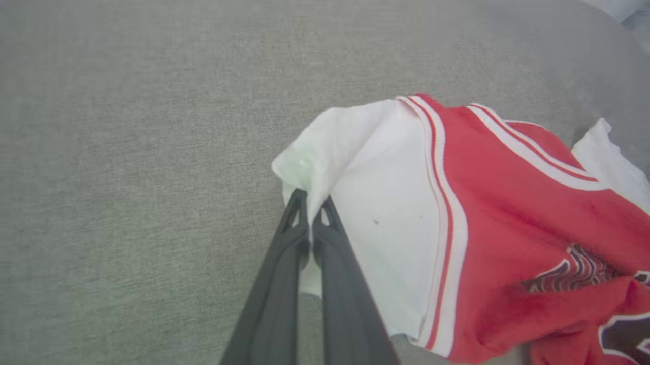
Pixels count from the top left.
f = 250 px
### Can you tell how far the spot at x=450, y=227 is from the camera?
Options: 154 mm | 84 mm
154 mm

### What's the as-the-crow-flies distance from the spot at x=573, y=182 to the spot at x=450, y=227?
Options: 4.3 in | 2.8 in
4.3 in

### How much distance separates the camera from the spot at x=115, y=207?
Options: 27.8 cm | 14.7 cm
14.7 cm

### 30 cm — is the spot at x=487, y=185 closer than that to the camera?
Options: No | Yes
Yes

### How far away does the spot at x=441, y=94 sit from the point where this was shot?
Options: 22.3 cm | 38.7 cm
22.3 cm

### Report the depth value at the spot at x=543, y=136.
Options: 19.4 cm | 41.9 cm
19.4 cm

